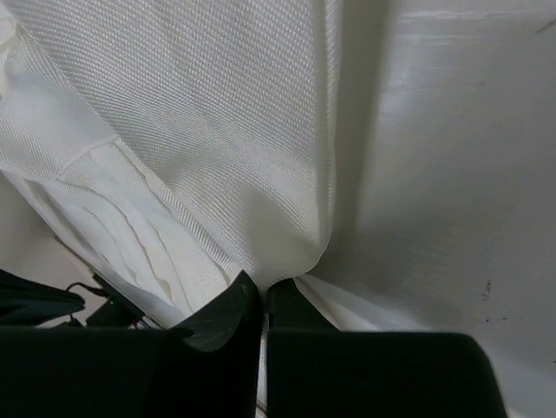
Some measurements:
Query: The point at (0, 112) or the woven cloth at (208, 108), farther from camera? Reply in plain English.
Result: Out of the point at (0, 112) and the woven cloth at (208, 108), the one further from the camera is the point at (0, 112).
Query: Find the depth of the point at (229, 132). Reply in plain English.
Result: Seen from the camera, the point at (229, 132) lies at a depth of 109 millimeters.
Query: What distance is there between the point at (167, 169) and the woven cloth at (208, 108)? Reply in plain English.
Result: The actual distance between the point at (167, 169) and the woven cloth at (208, 108) is close to 40 millimeters.
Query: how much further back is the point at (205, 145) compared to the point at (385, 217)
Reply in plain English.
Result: The offset in depth of the point at (205, 145) relative to the point at (385, 217) is 28 millimeters.
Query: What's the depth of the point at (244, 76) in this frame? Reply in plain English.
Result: Along the camera's viewing axis, the point at (244, 76) is 93 millimeters out.
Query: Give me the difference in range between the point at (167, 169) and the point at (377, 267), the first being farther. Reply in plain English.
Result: The point at (167, 169) sits deeper in the scene than the point at (377, 267), by 31 millimeters.
